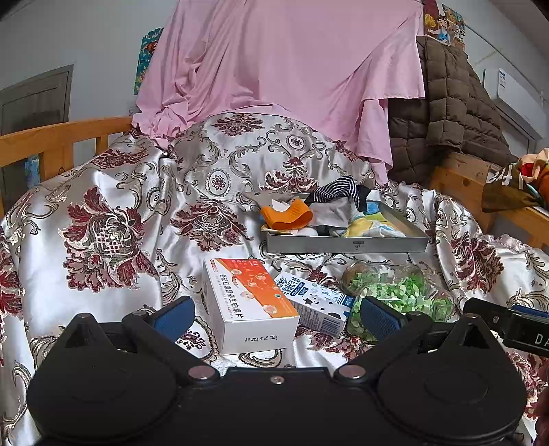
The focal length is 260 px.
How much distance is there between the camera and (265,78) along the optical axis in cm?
95.2

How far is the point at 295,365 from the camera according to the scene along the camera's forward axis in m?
0.239

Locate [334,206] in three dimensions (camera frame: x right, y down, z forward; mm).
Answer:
(107, -59, 479)

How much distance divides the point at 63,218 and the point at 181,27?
3.790 feet

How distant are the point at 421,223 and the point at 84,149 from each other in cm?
134.1

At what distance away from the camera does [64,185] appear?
286 millimetres

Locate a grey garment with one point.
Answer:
[334, 214]

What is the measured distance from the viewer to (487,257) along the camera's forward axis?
0.384 metres

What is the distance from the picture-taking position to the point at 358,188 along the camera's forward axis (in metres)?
0.465

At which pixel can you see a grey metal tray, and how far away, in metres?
(347, 244), 0.456 metres

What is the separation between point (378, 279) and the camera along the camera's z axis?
325 mm

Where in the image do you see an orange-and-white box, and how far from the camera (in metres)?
(250,302), 0.244 metres

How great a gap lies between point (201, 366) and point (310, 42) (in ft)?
4.219

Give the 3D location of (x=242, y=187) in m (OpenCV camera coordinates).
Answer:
(-0.089, -0.124, 0.632)

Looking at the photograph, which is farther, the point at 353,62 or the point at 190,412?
the point at 353,62

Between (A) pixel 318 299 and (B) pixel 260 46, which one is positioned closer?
(A) pixel 318 299

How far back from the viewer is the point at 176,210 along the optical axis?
488 millimetres

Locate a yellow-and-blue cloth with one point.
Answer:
(373, 225)

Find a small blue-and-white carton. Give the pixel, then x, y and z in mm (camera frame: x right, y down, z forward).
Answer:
[316, 303], at (47, 81, 305)

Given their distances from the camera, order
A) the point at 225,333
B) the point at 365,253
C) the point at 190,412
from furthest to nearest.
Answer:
1. the point at 365,253
2. the point at 225,333
3. the point at 190,412

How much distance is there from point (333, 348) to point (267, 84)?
3.446ft

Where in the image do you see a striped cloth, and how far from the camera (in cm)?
(338, 192), 49.1 cm

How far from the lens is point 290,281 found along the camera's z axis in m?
0.343
